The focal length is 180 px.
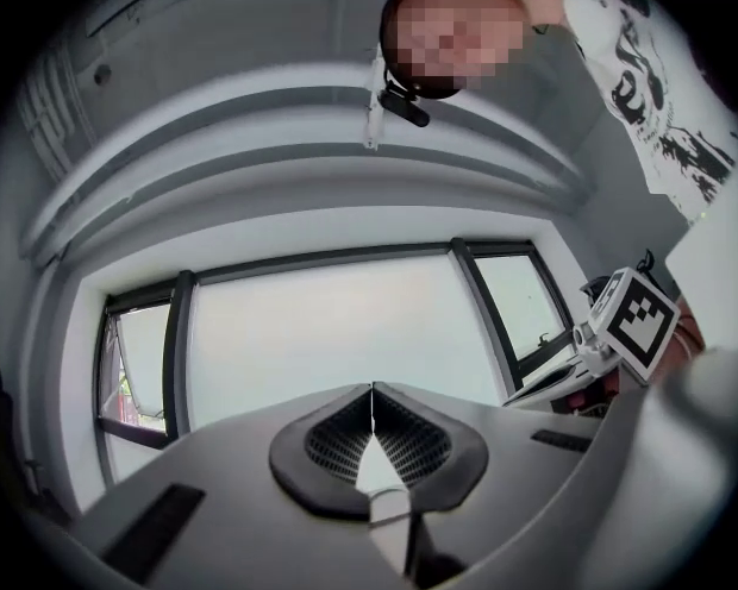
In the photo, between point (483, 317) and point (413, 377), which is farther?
point (483, 317)

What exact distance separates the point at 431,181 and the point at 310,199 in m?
0.698

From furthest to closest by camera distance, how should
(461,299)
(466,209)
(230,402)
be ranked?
(461,299)
(466,209)
(230,402)

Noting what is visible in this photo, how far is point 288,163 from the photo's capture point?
68.4cm

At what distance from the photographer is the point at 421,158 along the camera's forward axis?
78.6 cm

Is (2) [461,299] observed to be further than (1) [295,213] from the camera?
Yes

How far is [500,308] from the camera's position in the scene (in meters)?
0.978

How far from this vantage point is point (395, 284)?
39.47 inches

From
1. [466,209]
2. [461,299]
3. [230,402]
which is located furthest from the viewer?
[461,299]

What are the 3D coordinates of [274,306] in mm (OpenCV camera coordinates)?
(-483, 57, 856)

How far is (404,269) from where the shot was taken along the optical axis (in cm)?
105.7

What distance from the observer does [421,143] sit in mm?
679

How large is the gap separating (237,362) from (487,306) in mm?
1338

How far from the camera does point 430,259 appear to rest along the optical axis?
1119 millimetres

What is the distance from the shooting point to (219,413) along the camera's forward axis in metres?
0.591

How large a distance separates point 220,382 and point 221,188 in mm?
945

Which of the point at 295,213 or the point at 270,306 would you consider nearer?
the point at 295,213

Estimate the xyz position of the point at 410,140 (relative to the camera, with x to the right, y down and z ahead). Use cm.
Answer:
(18.6, -70.3, 66.3)

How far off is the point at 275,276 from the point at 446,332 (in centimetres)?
98.7

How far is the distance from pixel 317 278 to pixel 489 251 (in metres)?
1.170

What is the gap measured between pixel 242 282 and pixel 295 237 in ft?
1.378

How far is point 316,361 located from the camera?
77.4 cm

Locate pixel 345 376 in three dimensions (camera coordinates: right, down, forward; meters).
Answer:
(-0.104, 0.367, 0.763)
